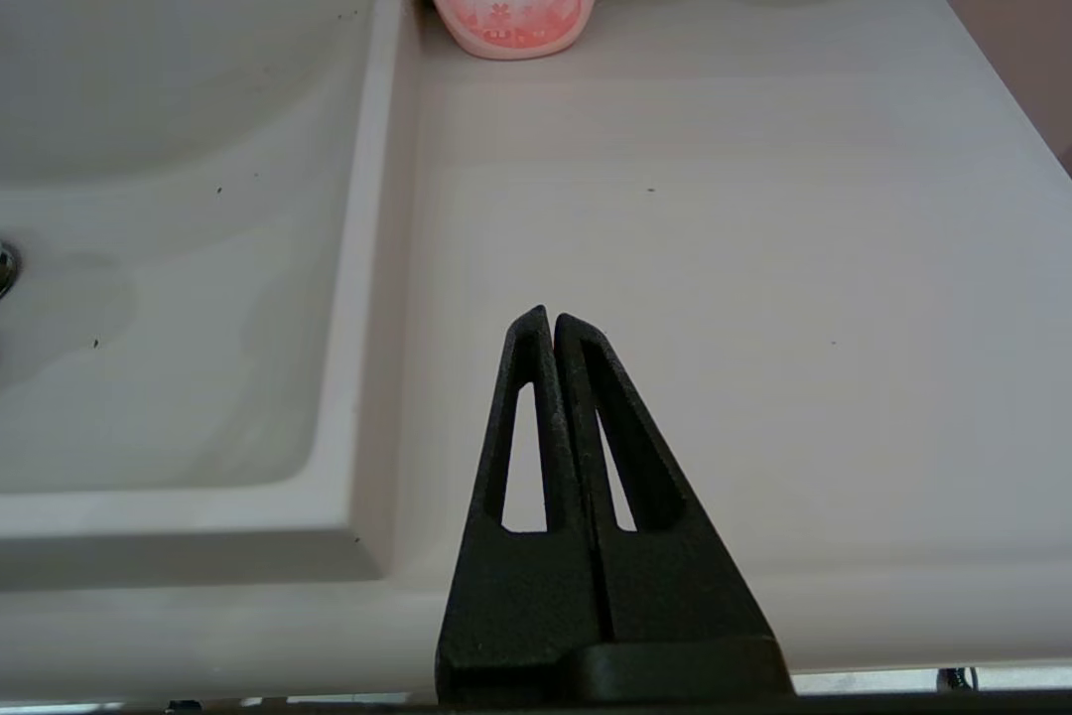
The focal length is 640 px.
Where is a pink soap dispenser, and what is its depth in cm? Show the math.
Pixel: (528, 33)
Endpoints: (449, 29), (582, 29)
Apparent size = 582 - 449 = 133 px
True size ~ 8.3 cm
Distance from the camera = focal length * true size / apparent size = 640 * 8.3 / 133 = 39.9 cm
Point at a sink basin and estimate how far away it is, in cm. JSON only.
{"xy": [166, 137], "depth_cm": 42.1}
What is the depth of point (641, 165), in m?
0.36
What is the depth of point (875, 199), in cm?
34.4
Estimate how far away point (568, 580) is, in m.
0.07
